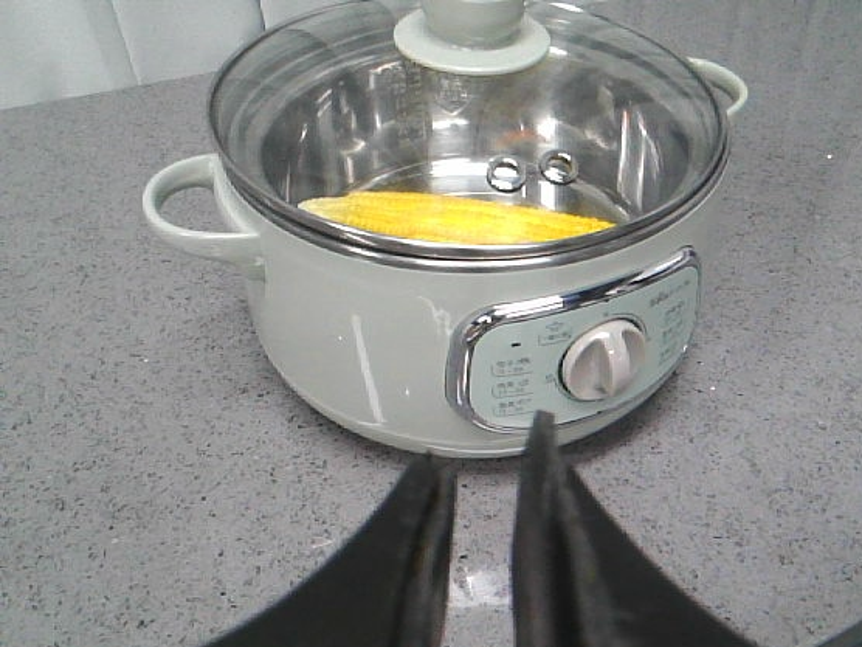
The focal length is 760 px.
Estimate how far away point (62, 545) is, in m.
0.34
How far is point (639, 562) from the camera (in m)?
0.09
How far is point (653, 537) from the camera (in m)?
0.35
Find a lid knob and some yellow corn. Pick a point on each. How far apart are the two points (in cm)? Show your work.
Lid knob: at (467, 38), depth: about 32.0 cm
Yellow corn: at (439, 217), depth: about 36.9 cm
Gap across the image: about 6.9 cm
Depth gap = 36.9 - 32.0 = 4.9 cm
Total distance = sqrt(gap across the image^2 + depth gap^2) = sqrt(6.9^2 + 4.9^2) = 8.5 cm
